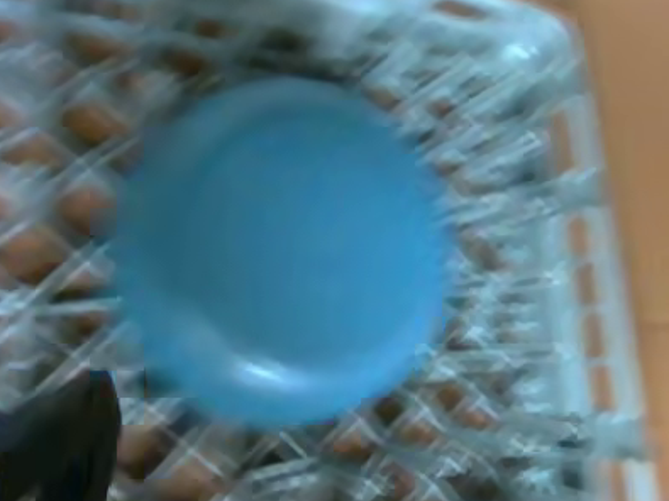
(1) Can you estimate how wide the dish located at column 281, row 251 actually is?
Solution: 18.0 cm
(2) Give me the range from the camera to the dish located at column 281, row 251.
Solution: 27.6 cm
